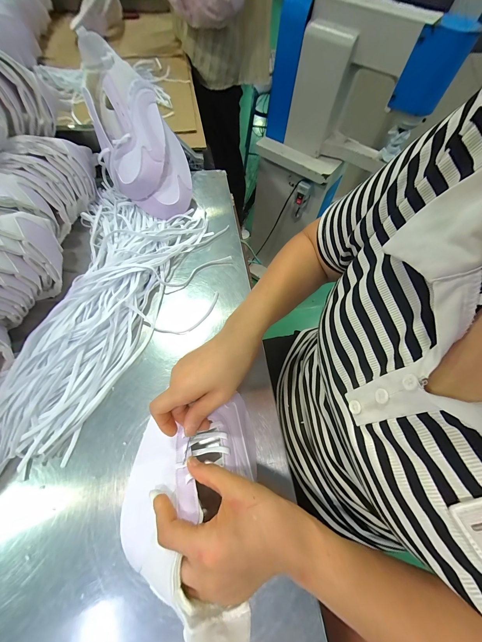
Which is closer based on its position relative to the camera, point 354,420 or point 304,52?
point 354,420

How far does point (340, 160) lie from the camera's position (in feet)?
2.584

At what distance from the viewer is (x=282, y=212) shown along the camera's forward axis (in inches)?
37.46

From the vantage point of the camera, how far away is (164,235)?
43.8 centimetres

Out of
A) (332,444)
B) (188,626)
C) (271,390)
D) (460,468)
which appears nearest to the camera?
(460,468)

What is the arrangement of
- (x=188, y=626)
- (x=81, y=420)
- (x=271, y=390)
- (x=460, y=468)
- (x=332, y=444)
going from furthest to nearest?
(x=271, y=390) → (x=81, y=420) → (x=332, y=444) → (x=188, y=626) → (x=460, y=468)

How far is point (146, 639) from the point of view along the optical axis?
0.778ft

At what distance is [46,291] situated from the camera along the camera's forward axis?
0.392 m

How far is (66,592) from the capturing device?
0.251 meters

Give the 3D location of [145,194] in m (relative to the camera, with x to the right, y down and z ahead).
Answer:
(-0.179, -0.238, 0.444)

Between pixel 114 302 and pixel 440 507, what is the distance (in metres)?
0.406

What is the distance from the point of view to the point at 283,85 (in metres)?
0.738

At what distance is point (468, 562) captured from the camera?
0.135 metres

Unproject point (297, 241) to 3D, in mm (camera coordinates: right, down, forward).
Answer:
(81, -114, 340)

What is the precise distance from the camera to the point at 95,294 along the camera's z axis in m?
0.366

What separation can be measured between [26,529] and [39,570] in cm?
4.5

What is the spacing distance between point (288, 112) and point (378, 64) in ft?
0.845

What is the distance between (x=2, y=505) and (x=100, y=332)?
0.738 ft

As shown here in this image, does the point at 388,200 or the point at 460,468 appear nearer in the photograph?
the point at 460,468

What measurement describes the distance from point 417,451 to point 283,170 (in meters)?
0.932

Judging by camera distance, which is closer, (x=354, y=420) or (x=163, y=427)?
(x=354, y=420)

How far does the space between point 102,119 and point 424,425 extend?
0.631 metres

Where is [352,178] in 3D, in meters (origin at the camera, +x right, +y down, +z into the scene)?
(0.582, -0.742, 1.235)
